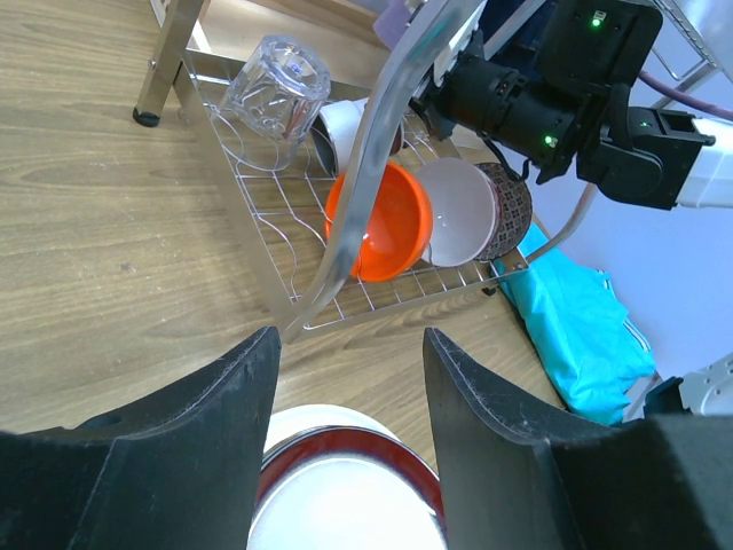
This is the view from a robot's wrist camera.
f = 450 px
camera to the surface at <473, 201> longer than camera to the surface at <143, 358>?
yes
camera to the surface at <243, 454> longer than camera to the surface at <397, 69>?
no
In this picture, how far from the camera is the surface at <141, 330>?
Estimated at 33.0cm.
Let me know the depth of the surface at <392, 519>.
I'd say 33.2cm.
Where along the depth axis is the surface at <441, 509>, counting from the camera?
Close to 35.1cm.
